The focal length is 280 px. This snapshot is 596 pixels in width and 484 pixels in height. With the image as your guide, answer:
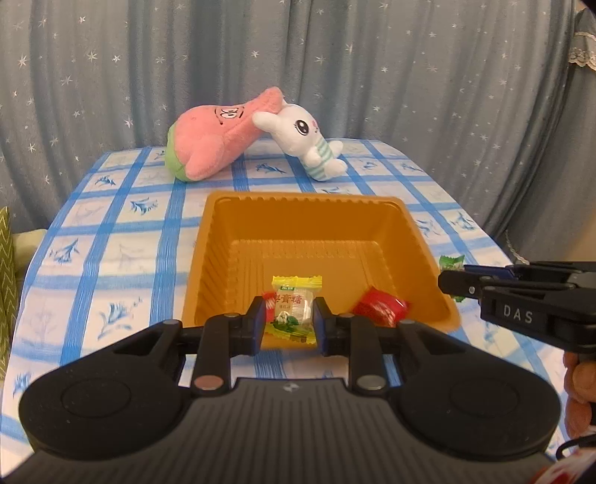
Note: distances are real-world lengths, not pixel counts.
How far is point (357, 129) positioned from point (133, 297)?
29.54 inches

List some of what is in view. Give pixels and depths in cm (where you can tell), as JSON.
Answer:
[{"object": "clear-bodied candy", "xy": [294, 307]}, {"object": "orange plastic tray", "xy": [305, 223], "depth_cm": 38.4}]

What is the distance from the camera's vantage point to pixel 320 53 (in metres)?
0.601

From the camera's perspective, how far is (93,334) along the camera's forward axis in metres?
0.249

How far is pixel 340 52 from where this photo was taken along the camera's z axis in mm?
576

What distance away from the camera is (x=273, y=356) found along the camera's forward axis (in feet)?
0.881

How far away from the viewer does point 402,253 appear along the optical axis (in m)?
0.350

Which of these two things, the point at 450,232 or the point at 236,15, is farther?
the point at 236,15

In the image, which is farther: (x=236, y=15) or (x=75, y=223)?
(x=236, y=15)

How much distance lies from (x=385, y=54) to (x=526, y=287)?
774mm

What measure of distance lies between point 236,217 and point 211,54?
528mm

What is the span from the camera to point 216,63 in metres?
0.627

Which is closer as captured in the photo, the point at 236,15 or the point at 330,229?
the point at 330,229

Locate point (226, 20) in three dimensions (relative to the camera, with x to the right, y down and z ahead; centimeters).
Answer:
(-16.6, -55.7, 54.9)

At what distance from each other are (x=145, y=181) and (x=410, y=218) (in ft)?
1.569

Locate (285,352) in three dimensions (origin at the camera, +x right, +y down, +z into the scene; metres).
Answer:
(-0.005, 0.122, 0.274)

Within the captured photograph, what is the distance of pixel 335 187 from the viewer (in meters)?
0.525

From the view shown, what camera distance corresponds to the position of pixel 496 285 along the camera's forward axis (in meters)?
0.140
